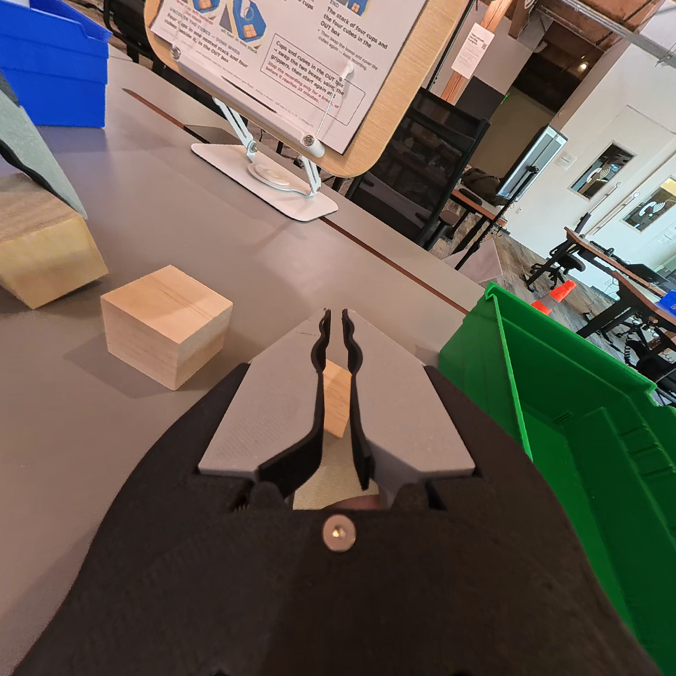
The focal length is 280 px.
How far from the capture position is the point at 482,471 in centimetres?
6.4

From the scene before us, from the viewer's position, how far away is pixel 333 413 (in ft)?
0.56

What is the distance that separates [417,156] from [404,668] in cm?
158.4

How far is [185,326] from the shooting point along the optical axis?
6.57 inches

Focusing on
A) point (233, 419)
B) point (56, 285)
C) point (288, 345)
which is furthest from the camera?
point (56, 285)

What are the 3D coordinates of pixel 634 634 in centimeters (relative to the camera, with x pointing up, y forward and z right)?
(-22.1, 21.2, 22.1)

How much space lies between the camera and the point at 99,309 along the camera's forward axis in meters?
0.21

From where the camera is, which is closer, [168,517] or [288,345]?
[168,517]

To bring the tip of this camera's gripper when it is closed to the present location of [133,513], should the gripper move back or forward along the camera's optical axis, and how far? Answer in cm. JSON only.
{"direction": "back", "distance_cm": 9.7}

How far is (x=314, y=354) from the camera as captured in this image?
0.10m

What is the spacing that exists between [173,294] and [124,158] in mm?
309

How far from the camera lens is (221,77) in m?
0.34

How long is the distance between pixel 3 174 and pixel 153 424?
0.28 metres

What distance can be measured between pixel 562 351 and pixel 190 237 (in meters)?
0.43

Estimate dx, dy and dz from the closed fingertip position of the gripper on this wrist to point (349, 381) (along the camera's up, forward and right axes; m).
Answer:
(-0.044, 0.040, 0.008)

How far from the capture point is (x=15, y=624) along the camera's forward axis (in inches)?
4.21

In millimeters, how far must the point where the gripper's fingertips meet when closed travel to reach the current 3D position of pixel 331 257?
276

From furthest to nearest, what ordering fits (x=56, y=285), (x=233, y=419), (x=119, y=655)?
(x=56, y=285), (x=233, y=419), (x=119, y=655)

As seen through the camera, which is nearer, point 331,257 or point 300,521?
point 300,521

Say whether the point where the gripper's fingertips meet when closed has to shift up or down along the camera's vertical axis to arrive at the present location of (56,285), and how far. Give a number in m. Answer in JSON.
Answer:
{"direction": "up", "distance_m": 0.020}

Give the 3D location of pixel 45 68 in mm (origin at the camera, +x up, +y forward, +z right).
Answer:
(280, 294, -304)

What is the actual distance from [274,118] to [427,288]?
32.0cm

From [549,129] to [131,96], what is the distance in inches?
62.88

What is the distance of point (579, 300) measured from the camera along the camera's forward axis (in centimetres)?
458.1

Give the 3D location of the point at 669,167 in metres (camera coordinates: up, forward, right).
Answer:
(2.792, 4.652, 5.437)

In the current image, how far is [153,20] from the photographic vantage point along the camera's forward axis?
1.135 ft
